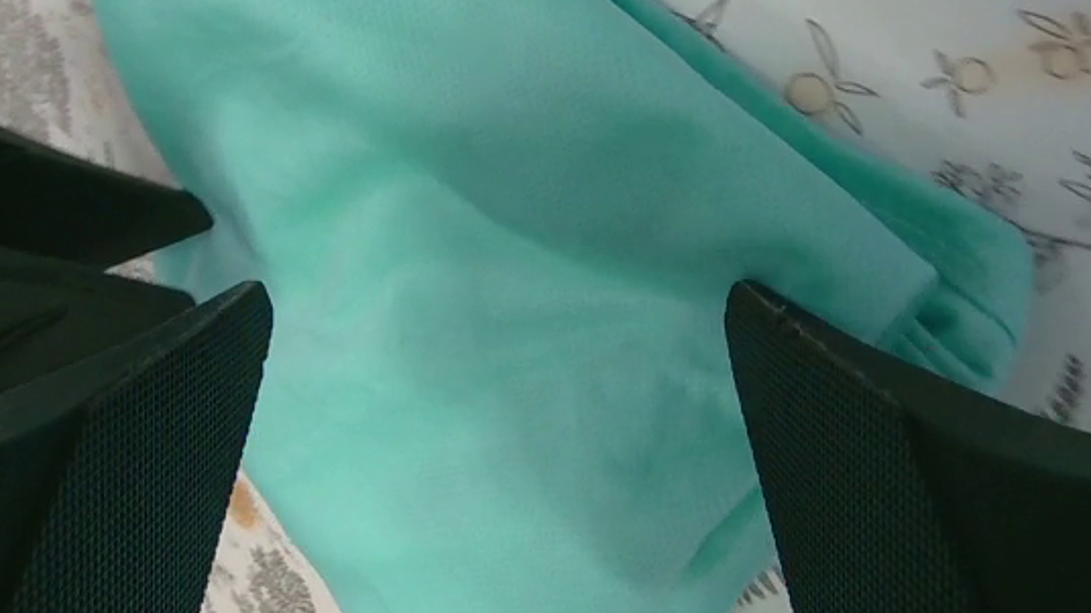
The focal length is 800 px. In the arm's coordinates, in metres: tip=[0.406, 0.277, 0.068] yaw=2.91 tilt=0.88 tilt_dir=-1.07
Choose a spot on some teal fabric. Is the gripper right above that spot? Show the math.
Teal fabric: pixel (499, 188)
Spot straight below the gripper: (581, 259)
Error right in the picture ≈ -0.017 m
Error up in the picture ≈ 0.015 m
Picture right, in the arm's axes = (cos(yaw), sin(yaw)) = (cos(2.91), sin(2.91)) = (-0.973, 0.230)
Picture up, in the arm's axes = (-sin(yaw), cos(yaw)) = (-0.230, -0.973)
Move = error right · picture right + error up · picture up = -0.017 · (-0.973, 0.230) + 0.015 · (-0.230, -0.973) = (0.013, -0.019) m
New position = tip + move = (0.406, 0.277) + (0.013, -0.019) = (0.419, 0.258) m
Distance to move = √(0.013² + (-0.019)²) = 0.023 m
Lined up (within 0.02 m)? 0.023 ≥ 0.02, so no
